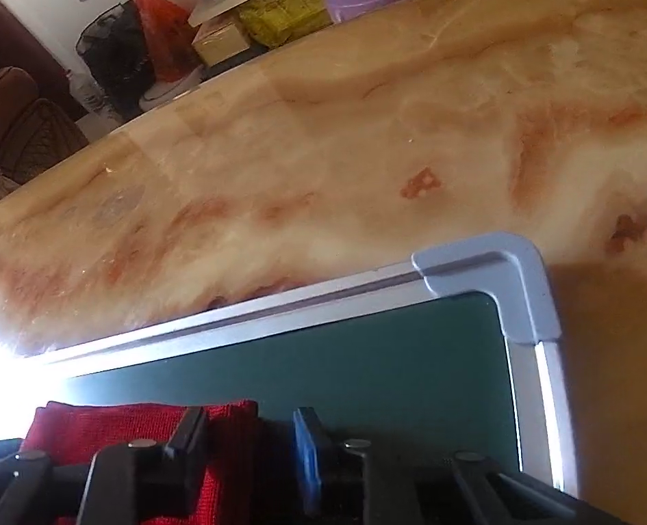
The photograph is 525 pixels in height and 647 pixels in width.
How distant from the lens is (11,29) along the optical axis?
76.19 inches

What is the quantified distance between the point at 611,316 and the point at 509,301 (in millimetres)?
39

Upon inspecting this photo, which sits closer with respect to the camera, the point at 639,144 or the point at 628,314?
the point at 628,314

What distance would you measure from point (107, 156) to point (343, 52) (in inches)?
9.98

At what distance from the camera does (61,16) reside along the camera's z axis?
191.7 centimetres

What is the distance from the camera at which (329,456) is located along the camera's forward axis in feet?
0.316

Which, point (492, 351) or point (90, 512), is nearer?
point (90, 512)

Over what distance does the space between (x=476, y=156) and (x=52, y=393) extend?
0.844 feet

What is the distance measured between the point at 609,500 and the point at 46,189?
1.856ft

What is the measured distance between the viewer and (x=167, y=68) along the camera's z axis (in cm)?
177.8

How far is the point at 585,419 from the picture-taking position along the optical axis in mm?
139

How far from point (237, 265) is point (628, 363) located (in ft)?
0.635

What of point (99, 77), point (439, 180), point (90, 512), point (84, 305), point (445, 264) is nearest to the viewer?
point (90, 512)

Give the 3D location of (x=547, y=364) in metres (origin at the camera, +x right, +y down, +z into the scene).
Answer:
(0.069, 0.029, 0.143)

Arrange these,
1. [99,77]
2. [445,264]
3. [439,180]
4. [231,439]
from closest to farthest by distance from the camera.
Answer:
[231,439] < [445,264] < [439,180] < [99,77]

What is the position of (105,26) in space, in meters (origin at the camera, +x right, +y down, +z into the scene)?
(-0.822, -0.964, 1.725)

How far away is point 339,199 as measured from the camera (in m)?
0.259

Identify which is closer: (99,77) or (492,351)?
(492,351)

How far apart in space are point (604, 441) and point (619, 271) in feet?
0.210

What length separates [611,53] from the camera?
0.236 meters

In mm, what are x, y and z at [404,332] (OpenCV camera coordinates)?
(29, 24, 177)

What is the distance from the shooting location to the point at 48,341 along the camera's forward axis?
31.3cm

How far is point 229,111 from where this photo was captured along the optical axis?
0.389m
